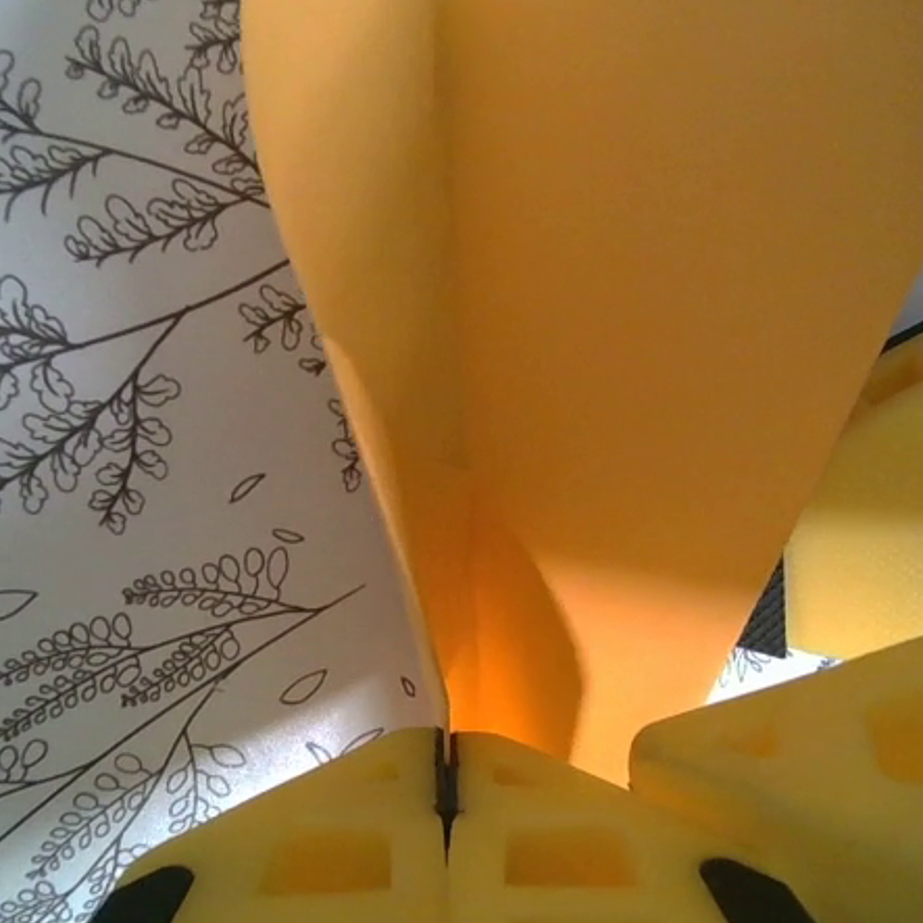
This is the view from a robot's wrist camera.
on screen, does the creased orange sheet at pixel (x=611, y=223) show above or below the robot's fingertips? Above
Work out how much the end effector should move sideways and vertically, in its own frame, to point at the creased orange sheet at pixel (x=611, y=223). Right by 1.9 cm and up by 5.7 cm
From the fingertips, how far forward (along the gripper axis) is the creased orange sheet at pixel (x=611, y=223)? About 2.8 cm
